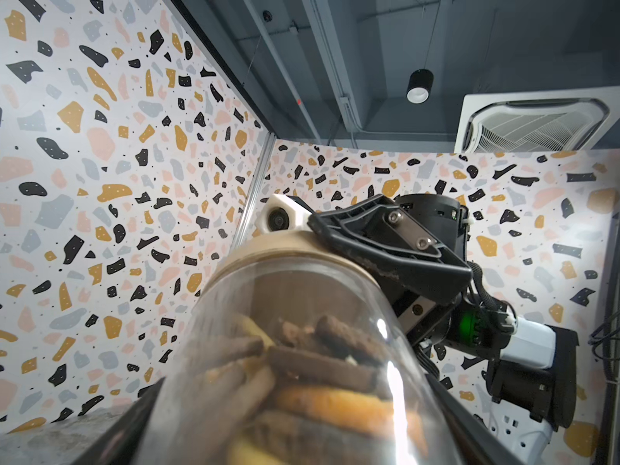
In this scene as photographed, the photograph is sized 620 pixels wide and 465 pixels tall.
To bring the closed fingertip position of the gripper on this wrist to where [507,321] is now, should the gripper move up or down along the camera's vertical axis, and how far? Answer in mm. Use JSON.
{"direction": "down", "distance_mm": 22}

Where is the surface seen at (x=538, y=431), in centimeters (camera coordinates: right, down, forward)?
(30.1, 24.7, 34.6)

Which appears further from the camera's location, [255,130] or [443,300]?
[255,130]

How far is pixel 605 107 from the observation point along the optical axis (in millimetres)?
1797

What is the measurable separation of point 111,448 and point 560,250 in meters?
0.896

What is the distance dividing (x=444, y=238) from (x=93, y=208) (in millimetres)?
681

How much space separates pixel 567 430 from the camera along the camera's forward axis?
550 mm

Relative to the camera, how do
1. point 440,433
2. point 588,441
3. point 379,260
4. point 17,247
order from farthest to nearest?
point 588,441
point 17,247
point 379,260
point 440,433

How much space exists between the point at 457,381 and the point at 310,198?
659 millimetres

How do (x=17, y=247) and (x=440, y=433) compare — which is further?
(x=17, y=247)

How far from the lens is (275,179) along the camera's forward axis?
101.6 cm

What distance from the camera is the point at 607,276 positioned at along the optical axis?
61.8cm

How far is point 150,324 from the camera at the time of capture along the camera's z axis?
71.1 cm

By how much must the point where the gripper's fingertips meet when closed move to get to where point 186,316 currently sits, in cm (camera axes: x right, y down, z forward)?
(-39.7, 20.2, 72.4)

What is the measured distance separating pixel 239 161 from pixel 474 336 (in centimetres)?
87.3

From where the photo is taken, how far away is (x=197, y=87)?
0.743 metres

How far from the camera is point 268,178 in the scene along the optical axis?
1026 millimetres

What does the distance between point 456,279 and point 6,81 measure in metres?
0.696

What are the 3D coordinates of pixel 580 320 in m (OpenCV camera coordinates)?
(0.613, 0.187, 0.609)

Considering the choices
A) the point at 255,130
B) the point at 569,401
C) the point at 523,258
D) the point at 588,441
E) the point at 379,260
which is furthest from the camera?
the point at 255,130

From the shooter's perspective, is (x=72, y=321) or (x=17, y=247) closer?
(x=17, y=247)

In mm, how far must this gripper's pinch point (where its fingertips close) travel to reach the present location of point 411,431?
48

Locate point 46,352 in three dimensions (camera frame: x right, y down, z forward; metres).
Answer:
(-0.549, 0.233, 0.511)

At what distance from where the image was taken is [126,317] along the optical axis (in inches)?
25.54

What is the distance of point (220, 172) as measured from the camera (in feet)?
2.839

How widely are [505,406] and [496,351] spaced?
23.5 cm

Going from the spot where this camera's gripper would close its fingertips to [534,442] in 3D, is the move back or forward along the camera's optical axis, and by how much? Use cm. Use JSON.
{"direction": "forward", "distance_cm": 24.9}
